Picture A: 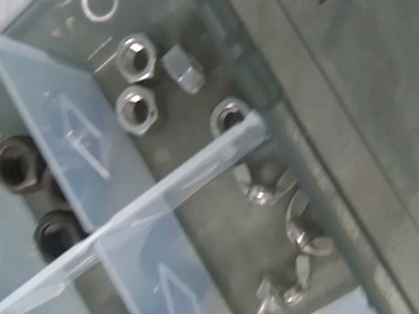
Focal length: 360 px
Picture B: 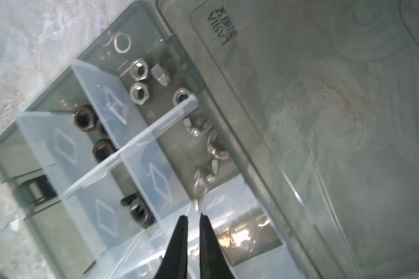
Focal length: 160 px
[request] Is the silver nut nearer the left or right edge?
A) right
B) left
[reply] B)
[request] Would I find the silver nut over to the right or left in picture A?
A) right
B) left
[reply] B)
